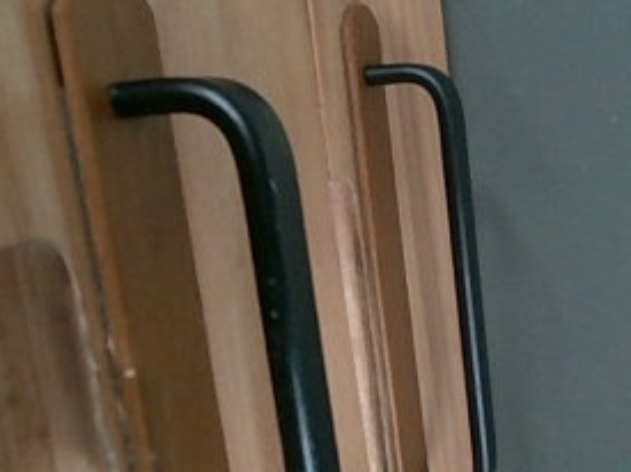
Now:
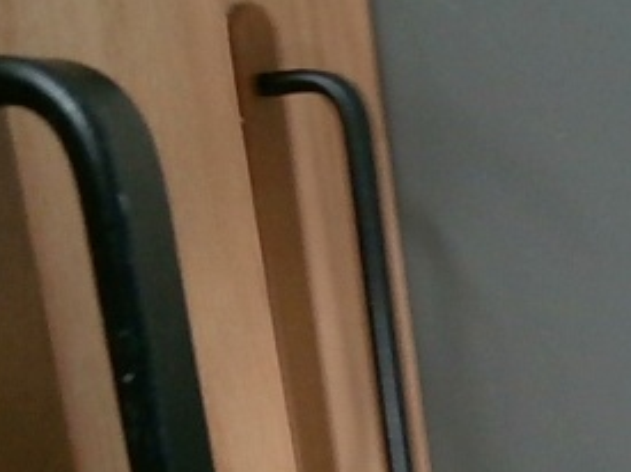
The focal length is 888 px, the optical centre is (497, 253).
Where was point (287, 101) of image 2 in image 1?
[387, 91]
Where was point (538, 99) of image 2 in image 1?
[593, 86]
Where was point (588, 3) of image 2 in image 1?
out of view
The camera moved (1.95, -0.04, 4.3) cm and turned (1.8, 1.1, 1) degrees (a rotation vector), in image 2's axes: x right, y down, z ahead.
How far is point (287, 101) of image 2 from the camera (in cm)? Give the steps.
In image 1: (387, 91)
Lens distortion: small
With the camera's turn undone = (387, 91) rotated by (-1.8, -1.1, -1) degrees = (368, 121)
Disparity in x = 368 - 287 = 81 px
Pixels from centre = 368 - 497 = -129 px
Depth = (focal length * move right - pixels from centre * move ahead) / disparity = (888 * 1.95 - (-129) * 4.3) / 81 = (1731.6 - (-554.7)) / 81 = 2286.3 / 81 = 28.2 cm
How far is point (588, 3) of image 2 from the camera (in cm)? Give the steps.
In image 1: out of view, so can't triangulate
Depth: about 37.7 cm
